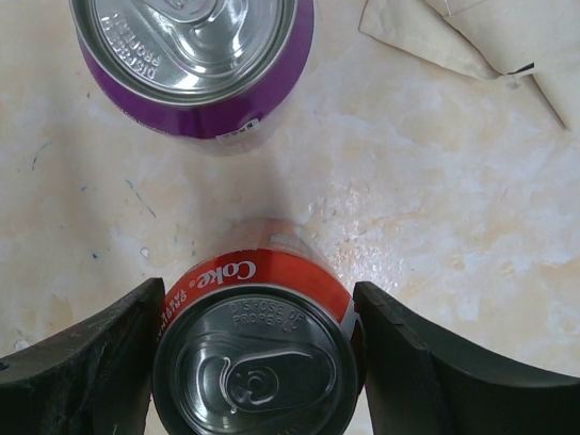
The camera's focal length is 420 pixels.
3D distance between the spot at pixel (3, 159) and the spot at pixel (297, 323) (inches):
7.4
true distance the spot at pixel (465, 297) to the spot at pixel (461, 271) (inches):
0.6
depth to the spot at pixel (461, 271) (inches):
9.0
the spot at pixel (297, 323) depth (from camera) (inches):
4.1
